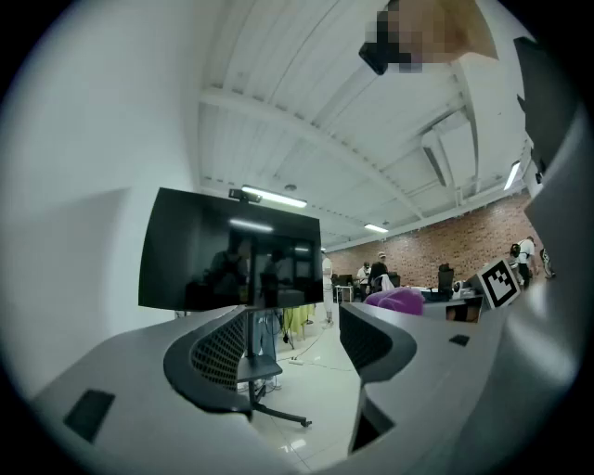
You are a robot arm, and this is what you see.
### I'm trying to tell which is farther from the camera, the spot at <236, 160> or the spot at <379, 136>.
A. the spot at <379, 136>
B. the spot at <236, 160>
B

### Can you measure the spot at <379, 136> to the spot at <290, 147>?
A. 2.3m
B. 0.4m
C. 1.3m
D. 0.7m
C

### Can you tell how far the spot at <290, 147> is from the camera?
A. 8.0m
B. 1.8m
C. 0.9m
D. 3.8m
B

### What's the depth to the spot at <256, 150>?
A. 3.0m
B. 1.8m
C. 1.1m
B

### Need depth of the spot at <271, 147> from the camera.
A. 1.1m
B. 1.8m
B

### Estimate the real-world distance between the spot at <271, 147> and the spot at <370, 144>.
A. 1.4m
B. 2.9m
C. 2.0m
A

